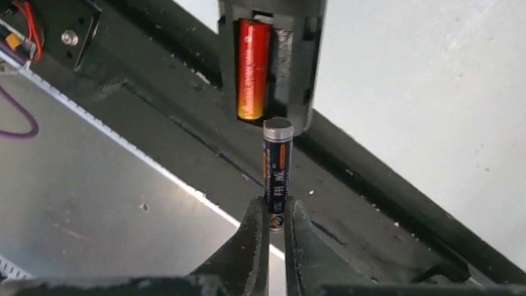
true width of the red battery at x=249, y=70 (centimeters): 1.1
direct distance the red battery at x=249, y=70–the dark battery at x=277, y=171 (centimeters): 4.1
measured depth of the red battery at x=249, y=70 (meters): 0.148
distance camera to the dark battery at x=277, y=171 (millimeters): 134
